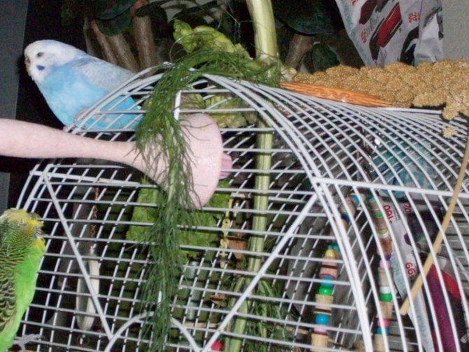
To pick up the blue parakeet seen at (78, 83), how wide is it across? I'd estimate 60 mm.
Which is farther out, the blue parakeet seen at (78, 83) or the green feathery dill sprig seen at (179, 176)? The blue parakeet, it's more distant.
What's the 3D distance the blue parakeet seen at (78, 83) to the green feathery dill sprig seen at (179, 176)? Estimated: 214 mm.
